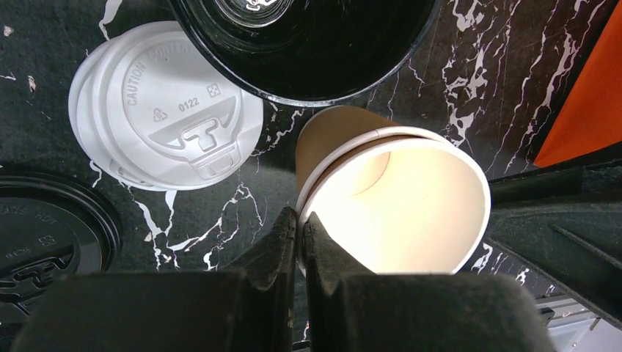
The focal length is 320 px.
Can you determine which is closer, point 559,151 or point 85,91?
point 85,91

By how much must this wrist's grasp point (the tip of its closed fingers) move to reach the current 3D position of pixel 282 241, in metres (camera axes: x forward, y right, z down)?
(-0.048, -0.005, 0.002)

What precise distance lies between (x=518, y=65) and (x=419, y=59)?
0.105 meters

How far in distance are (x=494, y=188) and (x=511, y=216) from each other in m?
0.024

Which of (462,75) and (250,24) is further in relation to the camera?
(462,75)

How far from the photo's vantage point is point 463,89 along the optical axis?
0.257 meters

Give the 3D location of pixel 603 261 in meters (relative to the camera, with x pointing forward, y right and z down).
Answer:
(0.138, 0.131, 0.036)

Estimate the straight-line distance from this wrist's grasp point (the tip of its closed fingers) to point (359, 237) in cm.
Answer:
4.6

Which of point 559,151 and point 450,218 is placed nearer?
point 450,218

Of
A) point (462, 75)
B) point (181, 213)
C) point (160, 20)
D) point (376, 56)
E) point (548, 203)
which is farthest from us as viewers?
point (462, 75)

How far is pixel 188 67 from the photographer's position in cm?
15.7

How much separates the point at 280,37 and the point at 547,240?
16.6 cm

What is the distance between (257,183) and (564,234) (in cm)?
17.5

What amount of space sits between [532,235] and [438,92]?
0.465 feet

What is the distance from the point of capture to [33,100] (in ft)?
0.525

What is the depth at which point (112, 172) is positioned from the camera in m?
0.168

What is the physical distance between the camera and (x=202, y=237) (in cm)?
23.0

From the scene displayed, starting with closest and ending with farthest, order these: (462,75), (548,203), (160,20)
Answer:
1. (548,203)
2. (160,20)
3. (462,75)

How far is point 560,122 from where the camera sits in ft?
0.962

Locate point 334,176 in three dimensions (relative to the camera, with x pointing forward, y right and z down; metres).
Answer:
(0.120, 0.011, -0.001)

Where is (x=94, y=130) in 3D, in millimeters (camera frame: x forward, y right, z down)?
(152, -102, -24)

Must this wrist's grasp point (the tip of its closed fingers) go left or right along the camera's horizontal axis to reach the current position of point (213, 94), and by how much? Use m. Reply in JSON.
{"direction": "left", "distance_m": 0.047}

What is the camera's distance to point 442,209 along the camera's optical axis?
159mm

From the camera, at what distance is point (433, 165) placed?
0.154m

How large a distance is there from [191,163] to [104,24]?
8.1 centimetres

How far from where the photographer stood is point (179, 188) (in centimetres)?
17.3

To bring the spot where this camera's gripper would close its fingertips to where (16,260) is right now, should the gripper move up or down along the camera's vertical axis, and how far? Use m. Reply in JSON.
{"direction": "down", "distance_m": 0.027}
